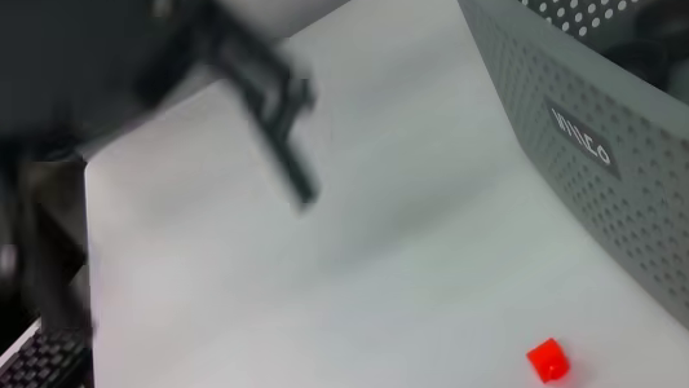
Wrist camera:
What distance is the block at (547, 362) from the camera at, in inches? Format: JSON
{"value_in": 14.4}
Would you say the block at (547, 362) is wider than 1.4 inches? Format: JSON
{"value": false}
